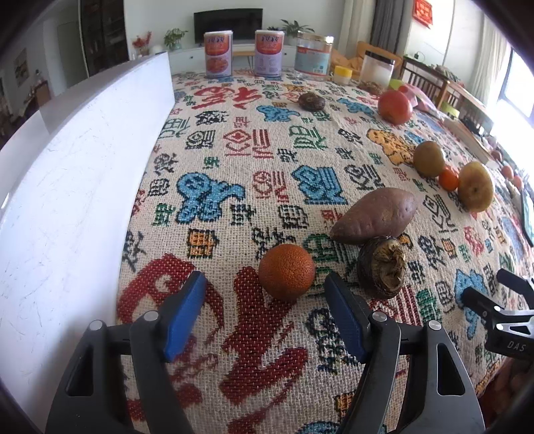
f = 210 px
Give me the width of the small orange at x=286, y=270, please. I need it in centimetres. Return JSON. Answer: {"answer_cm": 3.0}
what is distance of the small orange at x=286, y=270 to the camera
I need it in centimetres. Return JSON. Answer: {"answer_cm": 10.5}
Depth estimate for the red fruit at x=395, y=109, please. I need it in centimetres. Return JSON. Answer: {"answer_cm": 26.0}
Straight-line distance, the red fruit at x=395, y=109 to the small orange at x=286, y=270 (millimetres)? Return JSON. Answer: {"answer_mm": 341}
